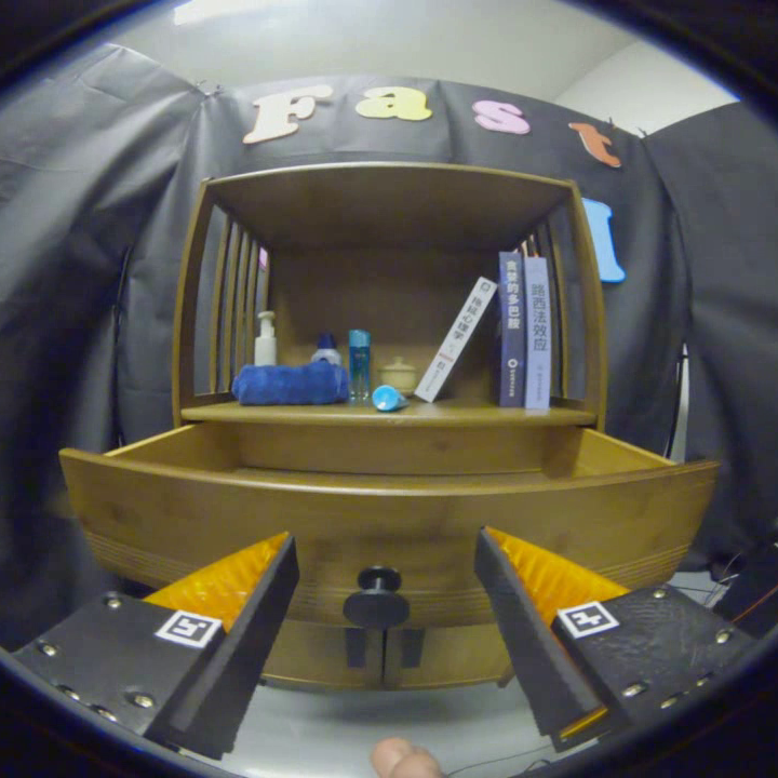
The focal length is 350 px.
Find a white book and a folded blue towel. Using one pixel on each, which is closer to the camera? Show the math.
White book: pixel (456, 338), depth ≈ 56.5 cm
Folded blue towel: pixel (291, 381), depth ≈ 49.2 cm
Compare the depths: 49.2 < 56.5
Closer to the camera: folded blue towel
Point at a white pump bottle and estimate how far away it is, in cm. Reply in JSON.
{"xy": [265, 338], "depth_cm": 64.4}
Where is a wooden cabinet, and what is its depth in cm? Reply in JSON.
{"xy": [389, 206], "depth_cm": 50.8}
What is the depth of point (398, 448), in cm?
51.8
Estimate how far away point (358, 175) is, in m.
0.40
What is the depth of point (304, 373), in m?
0.51
